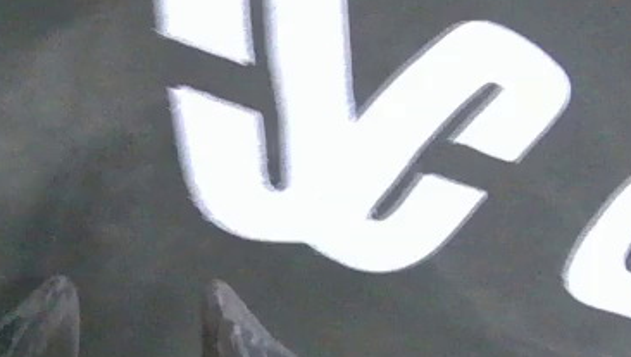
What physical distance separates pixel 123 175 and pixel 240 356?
71 millimetres

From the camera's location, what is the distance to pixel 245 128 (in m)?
0.168

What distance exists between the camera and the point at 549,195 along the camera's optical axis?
0.215 meters

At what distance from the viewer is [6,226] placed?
5.78 inches

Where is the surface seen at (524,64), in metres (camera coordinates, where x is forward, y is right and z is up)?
(0.199, 0.051, 0.028)

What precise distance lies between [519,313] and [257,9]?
0.117 meters

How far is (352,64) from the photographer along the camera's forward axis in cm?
17.6

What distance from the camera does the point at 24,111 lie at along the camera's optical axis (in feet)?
0.470

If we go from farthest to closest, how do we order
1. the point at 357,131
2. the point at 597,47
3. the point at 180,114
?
the point at 597,47 → the point at 357,131 → the point at 180,114

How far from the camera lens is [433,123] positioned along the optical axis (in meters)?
0.192

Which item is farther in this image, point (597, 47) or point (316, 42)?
point (597, 47)

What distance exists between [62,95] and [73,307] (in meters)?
0.045

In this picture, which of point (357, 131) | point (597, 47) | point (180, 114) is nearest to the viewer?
point (180, 114)

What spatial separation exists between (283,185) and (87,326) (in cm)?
5.6

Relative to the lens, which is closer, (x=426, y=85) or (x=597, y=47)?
(x=426, y=85)

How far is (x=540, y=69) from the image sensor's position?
0.202 m

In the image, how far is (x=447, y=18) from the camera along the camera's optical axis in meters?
0.186

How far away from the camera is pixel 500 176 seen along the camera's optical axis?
20.7 cm

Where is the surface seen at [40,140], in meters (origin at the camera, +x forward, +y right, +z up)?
(0.145, -0.056, 0.008)

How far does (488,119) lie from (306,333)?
0.232 feet

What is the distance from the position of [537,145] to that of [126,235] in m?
0.111

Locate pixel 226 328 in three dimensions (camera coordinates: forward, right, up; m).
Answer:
(0.111, -0.013, -0.023)

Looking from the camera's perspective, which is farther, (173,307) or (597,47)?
(597,47)
